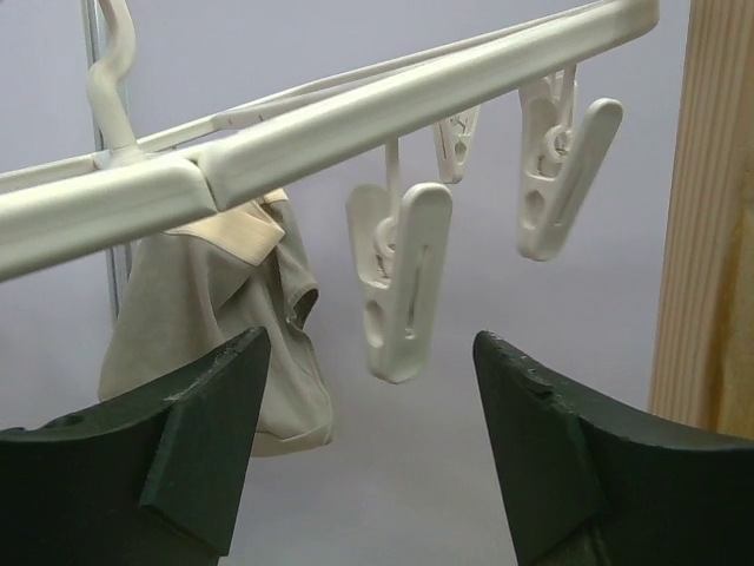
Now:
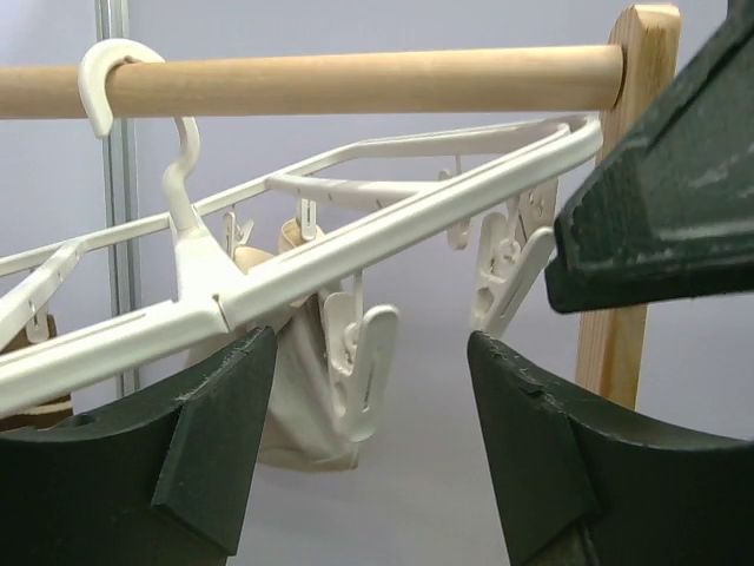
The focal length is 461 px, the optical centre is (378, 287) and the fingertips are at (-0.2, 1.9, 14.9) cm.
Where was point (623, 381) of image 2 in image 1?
[751, 319]
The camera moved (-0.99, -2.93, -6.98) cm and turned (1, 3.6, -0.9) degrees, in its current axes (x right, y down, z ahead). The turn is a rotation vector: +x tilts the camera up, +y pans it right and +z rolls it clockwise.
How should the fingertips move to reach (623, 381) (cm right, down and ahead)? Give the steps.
In image 1: (751, 319)
Lens distortion: small
Without the rotation = (751, 319) rotated by (-1, -3.6, 0.9) degrees = (705, 331)
Shift in x = 705 - 623 = 82 px
Pixels from centre = 705 - 378 = 327 px
Depth = (focal length * move right - pixels from centre * move ahead) / shift = (461 * (-0.99) - 327 * (-6.98)) / 82 = (-456.39 - (-2282.46)) / 82 = 1826.07 / 82 = 22.3 cm
Right of the camera = (x - centre x) * depth / focal length = (623 - 378) * 22.3 / 461 = 11.9 cm
Down from the camera = (y - centre y) * depth / focal length = (381 - 287) * 22.3 / 461 = 4.5 cm
From the fingertips = (right, down, depth) - fingertips = (11.9, 4.5, 22.3) - (-0.2, 1.9, 14.9) = (12.1, 2.6, 7.4) cm
Is that point where the fingertips would close? no
